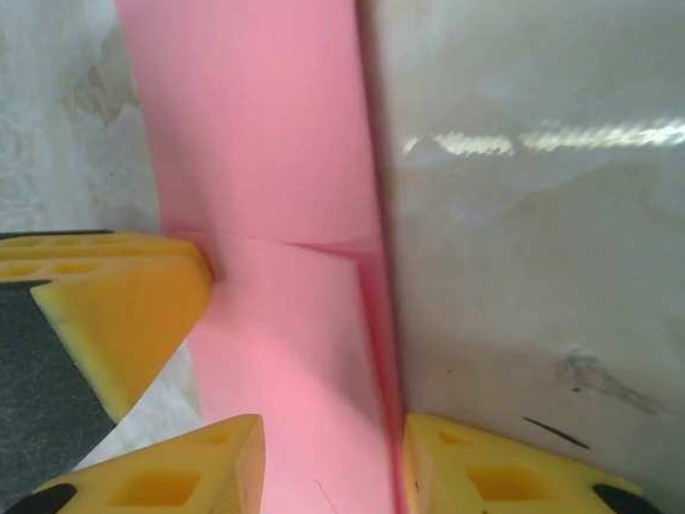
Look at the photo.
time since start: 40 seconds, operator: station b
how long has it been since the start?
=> it's been 40 seconds since the start.
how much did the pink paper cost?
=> i can't tell what the paper cost from a photo.
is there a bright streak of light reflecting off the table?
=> yes, there is
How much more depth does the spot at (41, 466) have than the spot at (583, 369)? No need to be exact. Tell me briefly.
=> It's 2 centimeters deeper.
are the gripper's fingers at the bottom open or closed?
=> they're open, with a gap between them.
